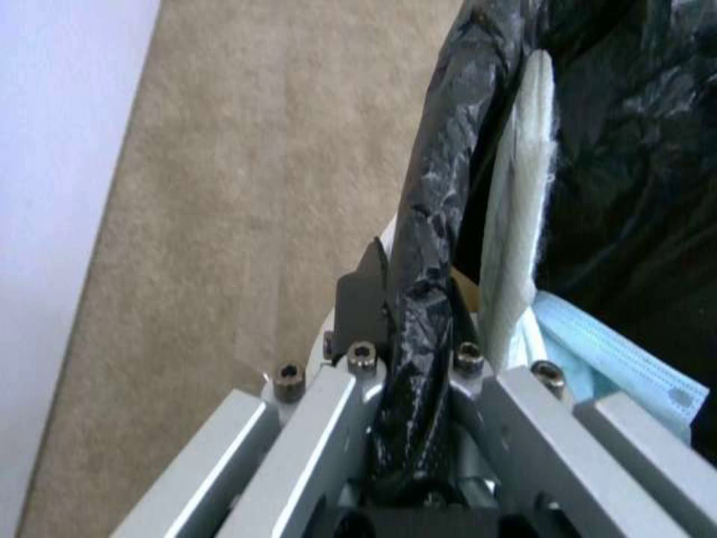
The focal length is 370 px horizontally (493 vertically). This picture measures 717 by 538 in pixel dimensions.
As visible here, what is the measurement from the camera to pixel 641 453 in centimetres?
7.1

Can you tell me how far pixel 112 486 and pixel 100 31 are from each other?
1.401 ft

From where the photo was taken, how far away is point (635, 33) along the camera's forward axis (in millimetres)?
151

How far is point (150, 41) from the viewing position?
665 mm

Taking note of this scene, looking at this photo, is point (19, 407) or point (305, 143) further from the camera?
point (305, 143)

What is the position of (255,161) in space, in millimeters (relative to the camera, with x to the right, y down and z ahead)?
(-168, -131, 596)

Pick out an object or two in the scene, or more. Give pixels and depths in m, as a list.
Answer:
- black bag (425, 225): 0.110 m

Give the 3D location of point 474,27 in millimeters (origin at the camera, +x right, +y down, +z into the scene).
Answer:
(42, -65, 131)

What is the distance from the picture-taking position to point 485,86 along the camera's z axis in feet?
0.402

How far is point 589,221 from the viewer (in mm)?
183

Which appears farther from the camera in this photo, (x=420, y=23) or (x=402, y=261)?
(x=420, y=23)

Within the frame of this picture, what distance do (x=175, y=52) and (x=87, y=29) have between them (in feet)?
0.780

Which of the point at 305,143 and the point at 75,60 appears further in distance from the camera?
the point at 305,143

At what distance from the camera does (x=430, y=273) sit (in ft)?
0.352

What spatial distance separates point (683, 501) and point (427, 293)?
2.43 inches

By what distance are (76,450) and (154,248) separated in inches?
8.02

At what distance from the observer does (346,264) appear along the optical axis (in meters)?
0.542

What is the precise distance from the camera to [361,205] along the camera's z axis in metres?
0.591
